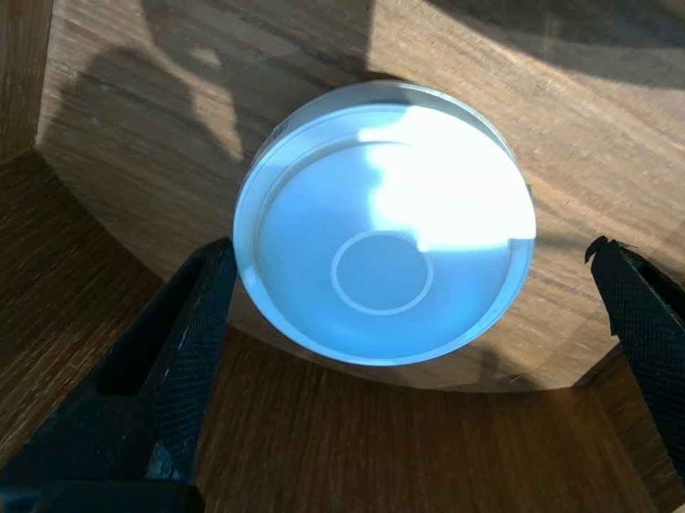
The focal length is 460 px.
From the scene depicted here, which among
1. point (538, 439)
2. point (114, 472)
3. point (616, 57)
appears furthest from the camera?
point (538, 439)

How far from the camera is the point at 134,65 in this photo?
15.1cm

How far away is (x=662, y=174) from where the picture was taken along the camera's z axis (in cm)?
15.7

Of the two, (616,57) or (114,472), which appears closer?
(114,472)

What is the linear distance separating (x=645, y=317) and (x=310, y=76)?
4.54 inches

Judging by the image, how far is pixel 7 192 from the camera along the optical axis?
0.151 metres

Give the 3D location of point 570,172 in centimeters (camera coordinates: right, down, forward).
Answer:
(7.9, -2.9, 15.9)

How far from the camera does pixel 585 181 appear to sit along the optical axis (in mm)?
161

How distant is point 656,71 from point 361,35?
0.303 feet

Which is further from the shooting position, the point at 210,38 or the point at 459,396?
the point at 459,396

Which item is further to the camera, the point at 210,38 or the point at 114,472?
the point at 210,38

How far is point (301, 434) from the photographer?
0.178 metres

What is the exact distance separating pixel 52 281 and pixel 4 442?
53 millimetres

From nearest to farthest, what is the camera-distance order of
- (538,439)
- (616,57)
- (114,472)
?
(114,472), (616,57), (538,439)

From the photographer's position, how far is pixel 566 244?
17.4 centimetres

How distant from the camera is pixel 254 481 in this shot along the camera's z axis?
0.155 m

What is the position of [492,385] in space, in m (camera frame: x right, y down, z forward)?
(0.070, 0.060, 0.213)

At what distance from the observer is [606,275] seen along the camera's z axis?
10.7 centimetres

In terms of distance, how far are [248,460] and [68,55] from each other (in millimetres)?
147

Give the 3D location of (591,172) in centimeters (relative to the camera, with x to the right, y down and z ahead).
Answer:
(8.6, -2.9, 15.9)

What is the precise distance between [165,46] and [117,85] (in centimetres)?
2.2

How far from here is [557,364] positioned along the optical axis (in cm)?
20.4

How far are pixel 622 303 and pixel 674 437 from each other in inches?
1.12
